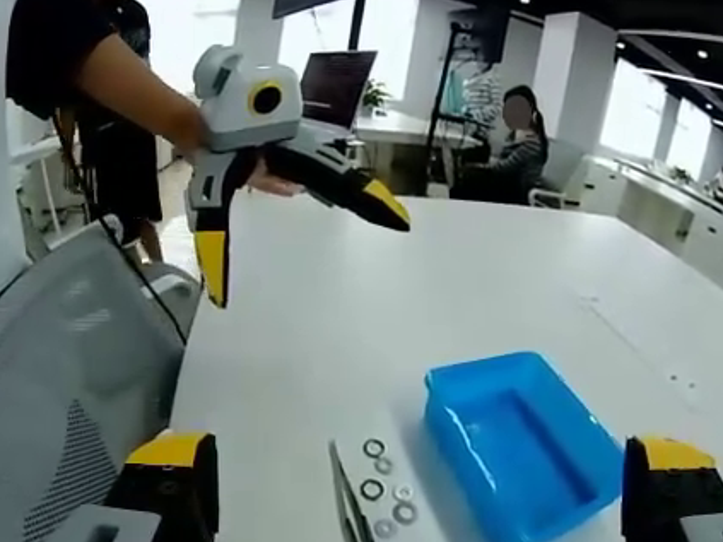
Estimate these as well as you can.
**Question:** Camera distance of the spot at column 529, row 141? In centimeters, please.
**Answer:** 196.2

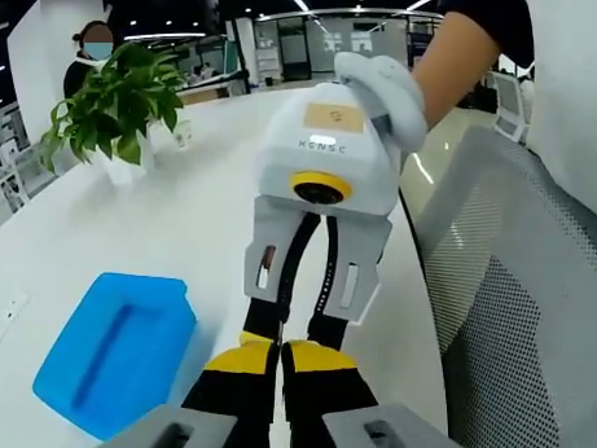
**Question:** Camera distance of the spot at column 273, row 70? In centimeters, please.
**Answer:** 523.7

